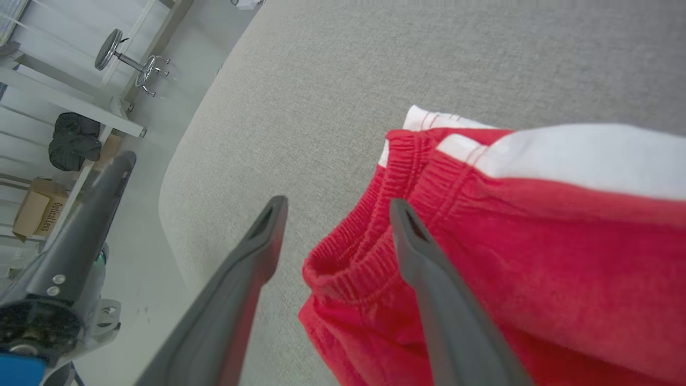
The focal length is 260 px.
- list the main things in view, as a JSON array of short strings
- ["red and white garment", "grey surface", "gripper fingers", "stool", "cardboard box", "black bag-like item", "dark robot arm part"]
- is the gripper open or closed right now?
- open
- Need to know if the garment at pixel (536,242) is further from the camera than the spot at (349,342). (Y/N)
- N
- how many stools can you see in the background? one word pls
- one
- Guess how far the spot at (467,143) is from the lens.
- 115 mm
- How far is the garment at pixel (536,242) to the spot at (349,342)?
- 93 mm
- How far away does the spot at (492,165) sit from the point where this was shot?
- 105 mm
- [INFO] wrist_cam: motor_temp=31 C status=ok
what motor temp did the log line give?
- 31 C
